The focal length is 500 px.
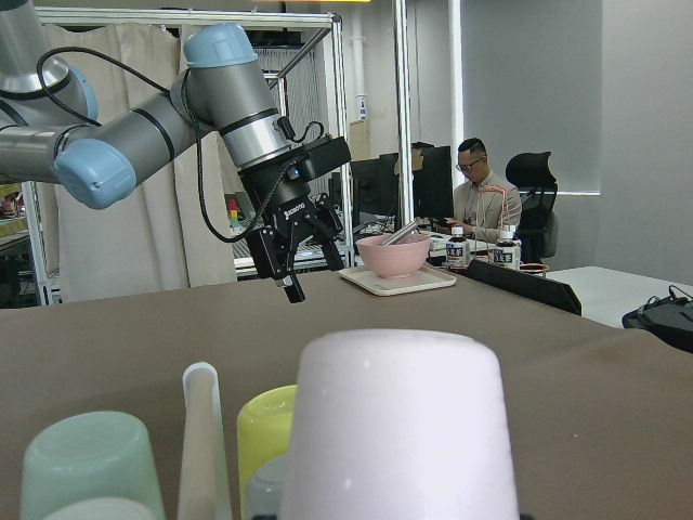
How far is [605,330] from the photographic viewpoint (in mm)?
818

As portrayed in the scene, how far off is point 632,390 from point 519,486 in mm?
258

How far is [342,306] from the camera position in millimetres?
1081

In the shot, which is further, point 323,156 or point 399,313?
point 399,313

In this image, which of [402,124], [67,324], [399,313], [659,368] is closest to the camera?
[659,368]

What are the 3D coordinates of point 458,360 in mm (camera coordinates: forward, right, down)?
(127, 28, 26)

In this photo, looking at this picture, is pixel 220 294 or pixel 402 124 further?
pixel 402 124

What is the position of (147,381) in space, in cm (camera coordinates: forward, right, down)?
(73.9, -29.5, 18.2)

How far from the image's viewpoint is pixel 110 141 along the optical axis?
1.792ft

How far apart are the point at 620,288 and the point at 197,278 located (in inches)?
56.35

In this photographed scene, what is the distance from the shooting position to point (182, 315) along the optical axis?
1.089m

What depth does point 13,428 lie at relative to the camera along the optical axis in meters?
0.619

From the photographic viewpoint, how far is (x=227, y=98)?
0.538 metres

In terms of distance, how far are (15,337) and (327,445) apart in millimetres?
1124

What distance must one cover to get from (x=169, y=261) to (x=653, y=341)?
1586mm

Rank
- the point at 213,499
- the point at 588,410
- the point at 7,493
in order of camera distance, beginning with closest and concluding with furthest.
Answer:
the point at 213,499
the point at 7,493
the point at 588,410

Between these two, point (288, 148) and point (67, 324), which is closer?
point (288, 148)

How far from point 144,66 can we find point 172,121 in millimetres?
1422

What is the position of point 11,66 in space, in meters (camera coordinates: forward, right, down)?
(0.605, -0.409, -0.233)

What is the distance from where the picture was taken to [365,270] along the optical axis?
1.422 m

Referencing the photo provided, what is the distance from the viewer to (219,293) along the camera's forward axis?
50.87 inches

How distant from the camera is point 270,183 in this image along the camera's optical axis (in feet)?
1.785

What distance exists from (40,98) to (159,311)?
609 mm
